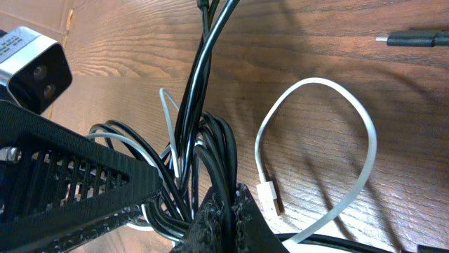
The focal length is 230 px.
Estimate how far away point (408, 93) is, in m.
0.13
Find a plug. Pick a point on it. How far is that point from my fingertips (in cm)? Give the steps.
Where the fingertips would meet: at (221, 209), depth ~ 9.5 cm
Plug: at (265, 188), depth ~ 17.8 cm
Forward = object depth - fingertip depth = 17.8 - 9.5 = 8.3 cm
Right of the fingertips ~ 3.4 cm
Down from the fingertips ~ 1.5 cm
Total distance = sqrt(forward**2 + right**2 + down**2) = sqrt(8.3**2 + 3.4**2 + 1.5**2) = 9.1 cm
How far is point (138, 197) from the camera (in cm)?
11.1
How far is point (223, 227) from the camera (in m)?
0.07
